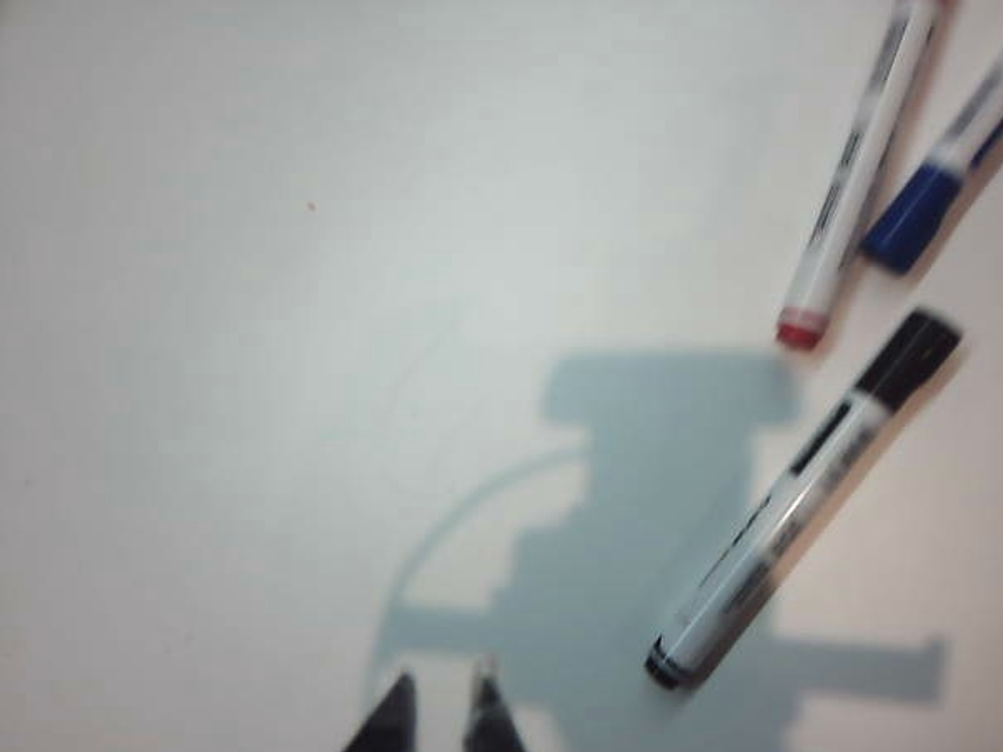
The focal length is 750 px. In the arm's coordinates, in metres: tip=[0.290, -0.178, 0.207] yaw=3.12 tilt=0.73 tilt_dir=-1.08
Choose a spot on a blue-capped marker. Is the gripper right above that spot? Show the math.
Blue-capped marker: at (910, 224)
Going straight down, the gripper lands at: (701, 572)
Error right in the image ≈ 0.066 m
Error up in the image ≈ 0.110 m
Image right, in the arm's axes = (cos(yaw), sin(yaw)) = (cos(3.12), sin(3.12)) = (-1.000, 0.022)
Image up, in the arm's axes = (-sin(yaw), cos(yaw)) = (-0.022, -1.000)
Move = error right × image right + error up × image up = 0.066 × (-1.000, 0.022) + 0.110 × (-0.022, -1.000) = (-0.068, -0.109) m
Target = tip + move = (0.290, -0.178) + (-0.068, -0.109) = (0.222, -0.287) m
Length of the move = √((-0.068)² + (-0.109)²) = 0.128 m
Lined up (within 0.02 m)? 0.128 ≥ 0.02, so no
